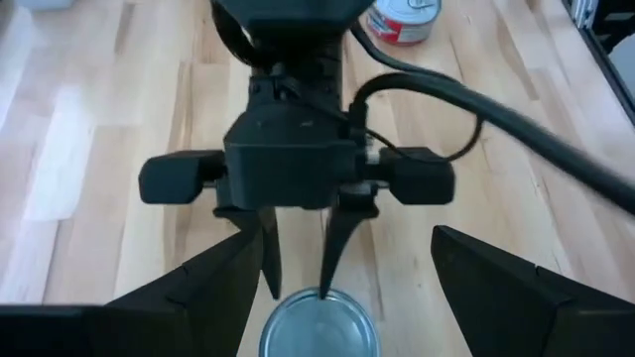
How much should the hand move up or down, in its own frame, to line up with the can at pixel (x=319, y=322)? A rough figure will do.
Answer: Down by 5 inches
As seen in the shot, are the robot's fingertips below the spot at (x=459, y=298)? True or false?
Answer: False
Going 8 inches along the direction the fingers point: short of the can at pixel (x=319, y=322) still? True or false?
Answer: False
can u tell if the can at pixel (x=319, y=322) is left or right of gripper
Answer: Left
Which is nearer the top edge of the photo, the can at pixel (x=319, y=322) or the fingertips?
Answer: The fingertips
